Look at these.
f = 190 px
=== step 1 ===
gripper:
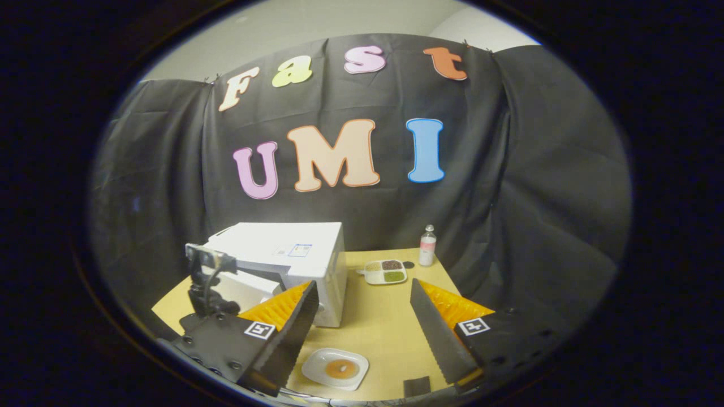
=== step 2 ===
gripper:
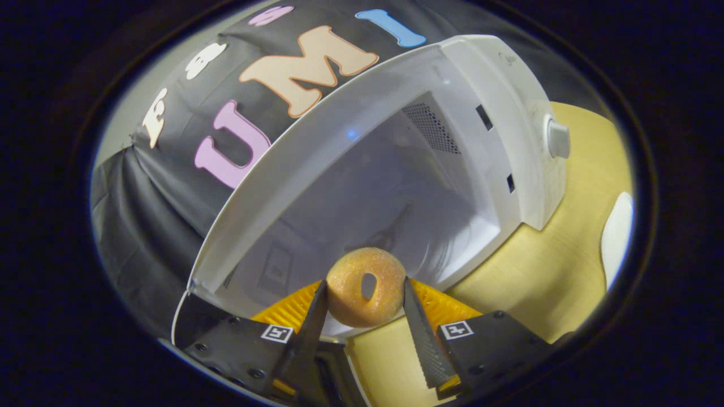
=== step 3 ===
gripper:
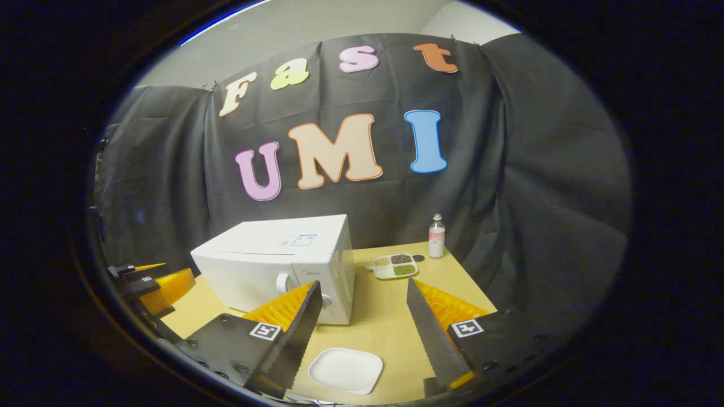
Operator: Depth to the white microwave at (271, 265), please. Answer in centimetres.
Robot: about 29.2 cm
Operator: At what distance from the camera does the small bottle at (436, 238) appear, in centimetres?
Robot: about 58.3 cm
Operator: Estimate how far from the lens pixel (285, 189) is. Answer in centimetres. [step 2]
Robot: about 8.6 cm
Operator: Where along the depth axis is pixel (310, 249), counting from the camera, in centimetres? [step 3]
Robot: about 33.0 cm
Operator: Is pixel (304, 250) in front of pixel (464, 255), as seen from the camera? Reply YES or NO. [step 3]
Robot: YES
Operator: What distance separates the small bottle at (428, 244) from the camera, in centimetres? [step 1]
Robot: about 60.3 cm
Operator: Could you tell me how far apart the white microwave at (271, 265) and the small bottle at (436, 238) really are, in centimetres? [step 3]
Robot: about 52.0 cm
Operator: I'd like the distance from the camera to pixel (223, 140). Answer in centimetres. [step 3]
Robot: about 66.5 cm
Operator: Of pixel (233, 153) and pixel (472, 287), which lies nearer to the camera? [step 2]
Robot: pixel (472, 287)
